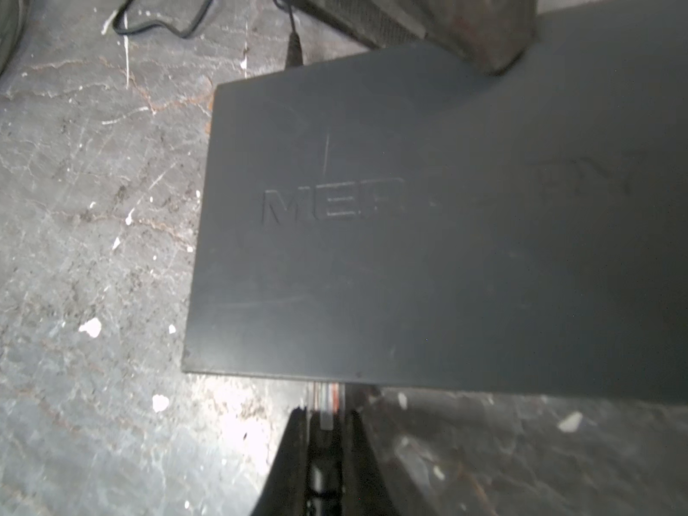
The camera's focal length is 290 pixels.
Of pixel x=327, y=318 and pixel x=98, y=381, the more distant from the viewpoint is pixel x=98, y=381.
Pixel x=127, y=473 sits one hundred eleven millimetres from the camera.
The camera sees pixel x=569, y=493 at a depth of eighty-five millimetres.
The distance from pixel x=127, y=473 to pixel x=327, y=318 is one hundred seven millimetres.
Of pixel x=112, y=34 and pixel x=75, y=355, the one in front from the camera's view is pixel x=75, y=355.
